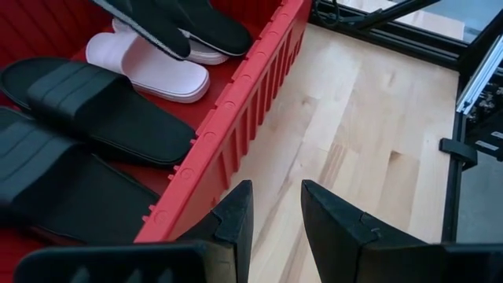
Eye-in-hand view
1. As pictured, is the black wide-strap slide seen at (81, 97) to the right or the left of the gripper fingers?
left
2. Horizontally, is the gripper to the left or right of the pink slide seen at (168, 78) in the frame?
right
